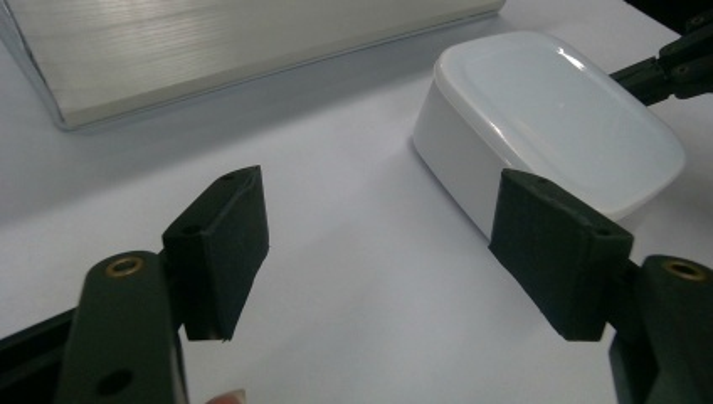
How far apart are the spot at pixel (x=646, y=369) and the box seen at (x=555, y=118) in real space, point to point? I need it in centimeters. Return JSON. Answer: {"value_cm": 15.7}
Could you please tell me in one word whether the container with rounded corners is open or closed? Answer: Closed
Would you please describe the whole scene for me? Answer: Two dark gripper jaws reach over a pale, smooth surface, with a white, round-cornered container near the right jaw. A flat-sided object with a pale wood-grain look lies at the upper left. Part of another dark mechanical device shows at the upper right, and what looks like a fingertip peeks in at the bottom edge.
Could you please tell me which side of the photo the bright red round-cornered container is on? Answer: The right side, but it's white, not red.
